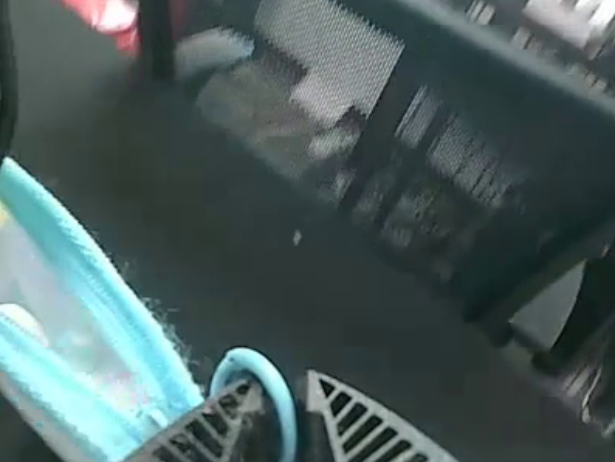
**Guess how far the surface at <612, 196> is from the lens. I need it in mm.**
The surface at <612, 196> appears at a camera distance of 474 mm.

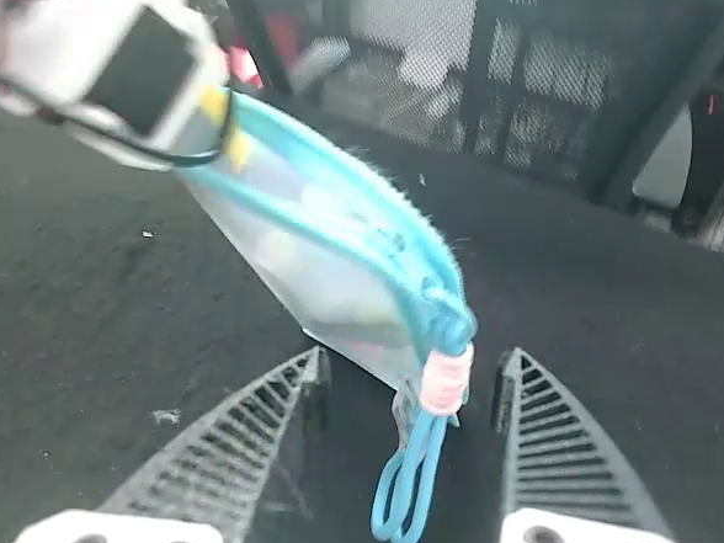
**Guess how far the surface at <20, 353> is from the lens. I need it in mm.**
The surface at <20, 353> appears at a camera distance of 352 mm.

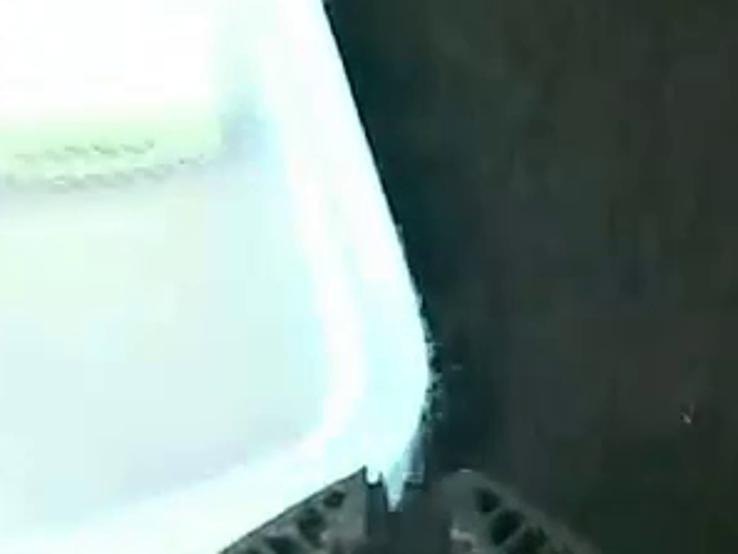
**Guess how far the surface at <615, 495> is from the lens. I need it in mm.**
The surface at <615, 495> appears at a camera distance of 160 mm.

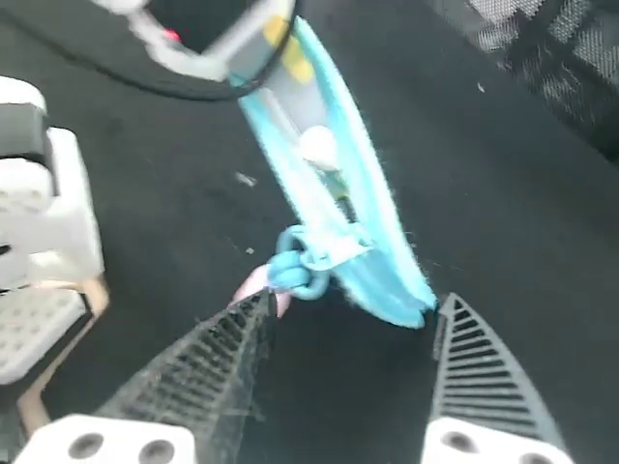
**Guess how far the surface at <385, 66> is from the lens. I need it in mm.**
The surface at <385, 66> appears at a camera distance of 451 mm.

